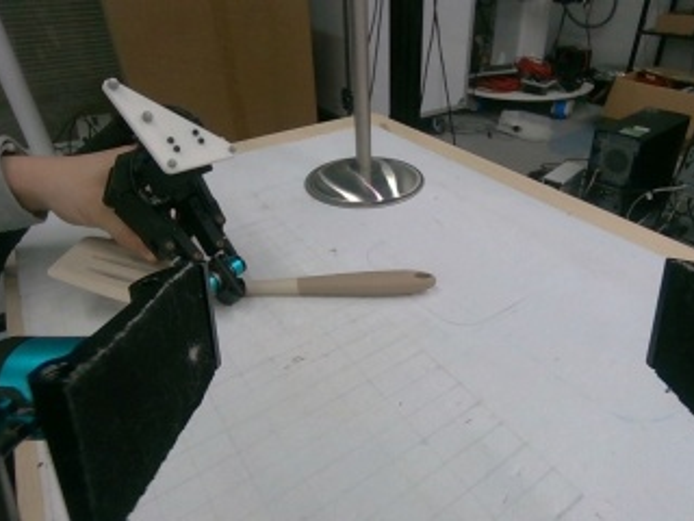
Euclidean the surface at (454, 46)–the handle at (343, 285)	258 centimeters
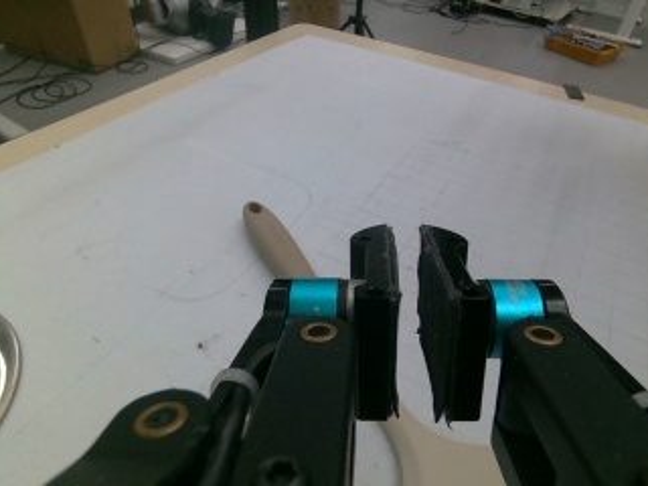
Euclidean the spatula at (272, 237)–the surface at (489, 179)	21 centimeters
